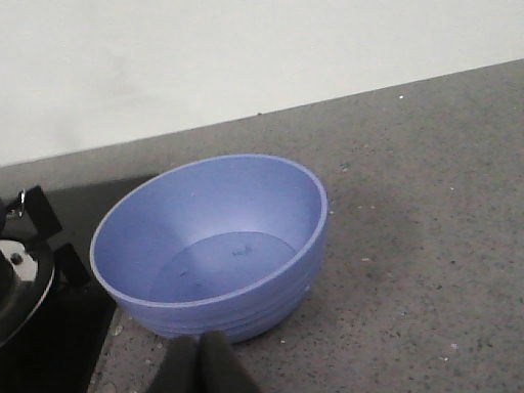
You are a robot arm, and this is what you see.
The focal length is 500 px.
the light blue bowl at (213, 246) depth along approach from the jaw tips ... 24.9 centimeters
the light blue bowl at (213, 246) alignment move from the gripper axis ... right: 1.3 centimeters, then down: 6.8 centimeters
